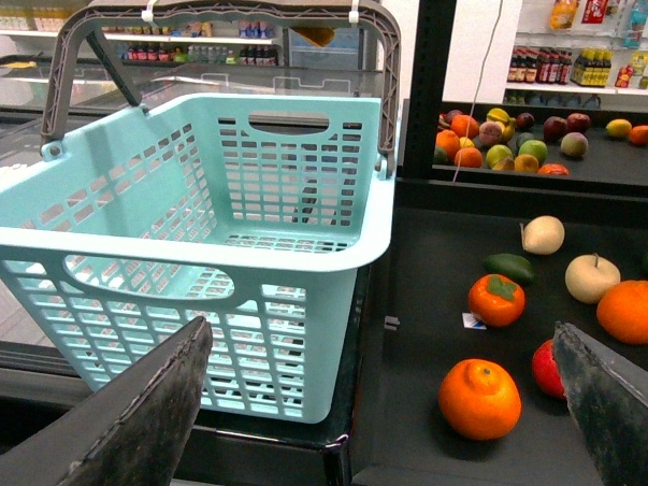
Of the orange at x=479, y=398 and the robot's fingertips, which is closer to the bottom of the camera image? the orange at x=479, y=398
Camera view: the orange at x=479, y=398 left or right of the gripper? right
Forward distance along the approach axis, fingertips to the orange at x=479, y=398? 24.3 centimetres
